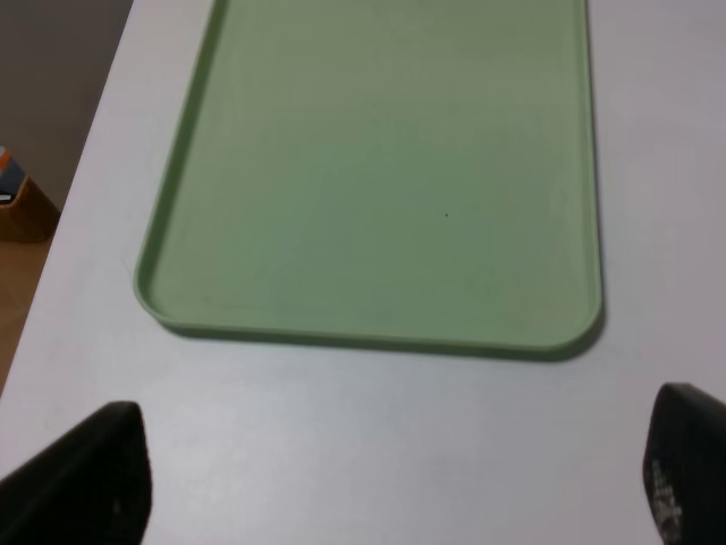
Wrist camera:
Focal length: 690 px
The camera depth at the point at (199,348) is 398 mm.
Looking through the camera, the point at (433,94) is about 468 mm away.
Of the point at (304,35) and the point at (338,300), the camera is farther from the point at (304,35).
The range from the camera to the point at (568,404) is 362 mm.
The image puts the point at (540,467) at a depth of 348 mm.
